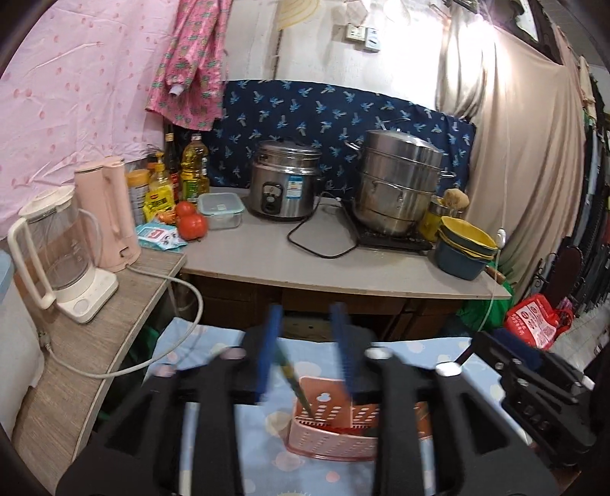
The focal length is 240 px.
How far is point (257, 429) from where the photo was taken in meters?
0.262

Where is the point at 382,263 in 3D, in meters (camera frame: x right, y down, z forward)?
(0.228, 0.046, 0.670)

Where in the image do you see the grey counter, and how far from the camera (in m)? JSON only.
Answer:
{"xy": [343, 267], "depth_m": 0.621}

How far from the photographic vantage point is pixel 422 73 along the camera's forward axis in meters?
0.821

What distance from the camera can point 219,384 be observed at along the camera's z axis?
6.3cm

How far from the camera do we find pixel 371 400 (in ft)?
0.216

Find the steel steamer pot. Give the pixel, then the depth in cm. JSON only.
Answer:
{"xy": [396, 184], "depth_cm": 64.0}

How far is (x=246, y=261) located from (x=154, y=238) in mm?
262

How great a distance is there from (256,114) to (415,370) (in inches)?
40.45

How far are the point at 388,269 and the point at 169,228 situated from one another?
63.5 centimetres

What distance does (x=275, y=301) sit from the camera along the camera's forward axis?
0.729m

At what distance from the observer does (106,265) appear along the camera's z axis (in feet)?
1.243

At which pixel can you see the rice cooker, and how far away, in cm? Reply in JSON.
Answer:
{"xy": [285, 180], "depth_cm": 71.9}

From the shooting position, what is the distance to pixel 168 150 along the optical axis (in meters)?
0.719

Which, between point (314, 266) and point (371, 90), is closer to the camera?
point (314, 266)

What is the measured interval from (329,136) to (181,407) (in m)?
1.011

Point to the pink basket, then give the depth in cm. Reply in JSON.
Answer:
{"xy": [332, 438], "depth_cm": 17.3}

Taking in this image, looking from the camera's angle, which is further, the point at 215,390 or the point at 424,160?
the point at 424,160

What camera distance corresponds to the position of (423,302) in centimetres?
76.1

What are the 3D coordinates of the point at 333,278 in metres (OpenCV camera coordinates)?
(0.069, 0.075, 0.573)

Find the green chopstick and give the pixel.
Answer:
(296,385)

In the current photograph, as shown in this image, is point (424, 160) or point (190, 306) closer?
point (424, 160)
